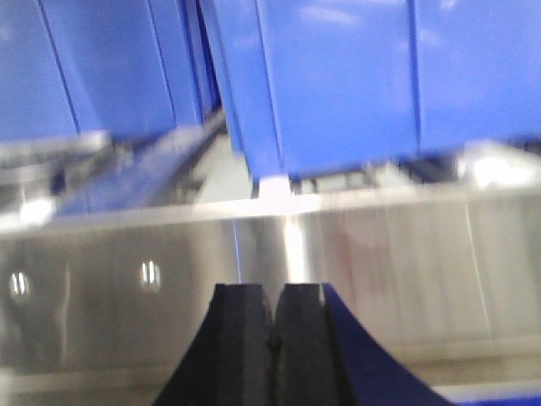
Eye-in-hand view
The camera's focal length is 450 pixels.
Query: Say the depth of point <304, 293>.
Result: 10.9 cm
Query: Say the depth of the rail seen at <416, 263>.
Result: 20.3 cm
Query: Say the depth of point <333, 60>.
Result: 29.1 cm
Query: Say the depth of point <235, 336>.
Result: 9.0 cm
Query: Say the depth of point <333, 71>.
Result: 29.5 cm
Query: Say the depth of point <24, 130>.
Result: 49.0 cm
